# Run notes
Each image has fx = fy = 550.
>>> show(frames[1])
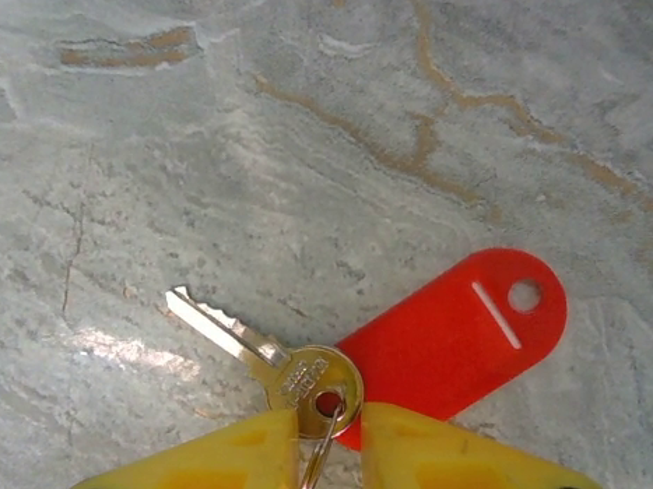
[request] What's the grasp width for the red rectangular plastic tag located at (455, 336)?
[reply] ~2.3 centimetres
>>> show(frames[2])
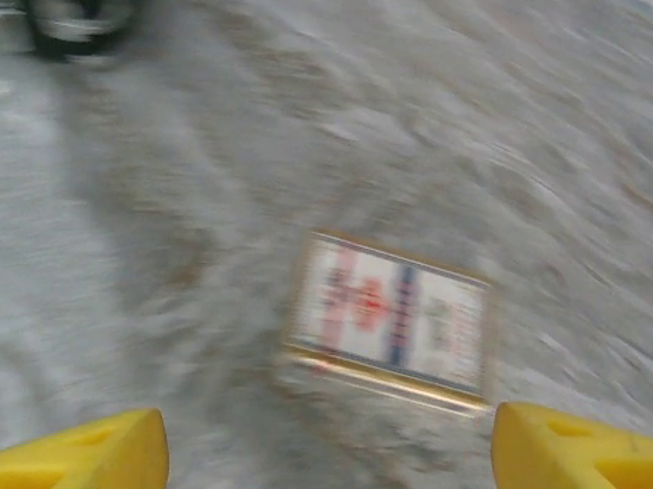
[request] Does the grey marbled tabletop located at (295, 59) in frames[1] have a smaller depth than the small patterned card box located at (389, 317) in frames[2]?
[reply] Yes
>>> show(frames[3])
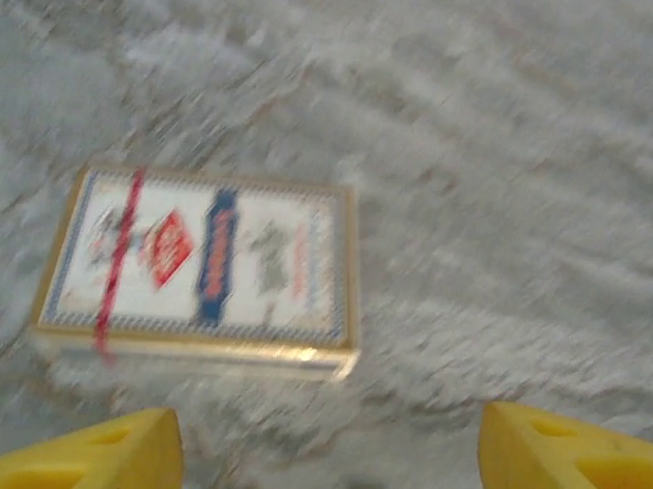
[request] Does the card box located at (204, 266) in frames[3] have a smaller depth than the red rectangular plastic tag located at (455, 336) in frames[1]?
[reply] No
